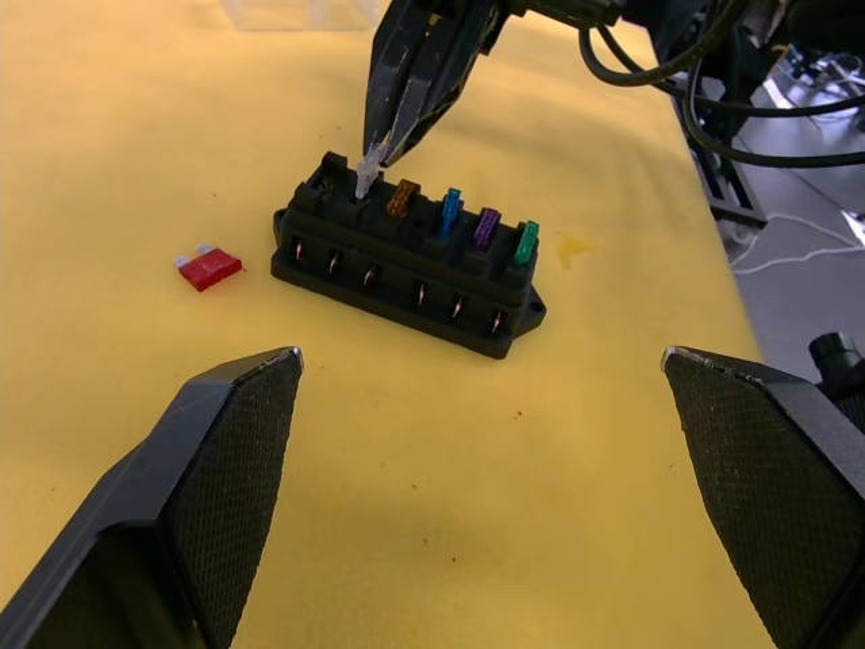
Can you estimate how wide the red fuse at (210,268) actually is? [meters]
approx. 0.018 meters

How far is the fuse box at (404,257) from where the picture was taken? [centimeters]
approx. 18.8 centimeters

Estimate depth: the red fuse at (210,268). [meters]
approx. 0.197 meters

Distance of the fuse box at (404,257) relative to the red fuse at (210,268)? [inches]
approx. 2.9 inches

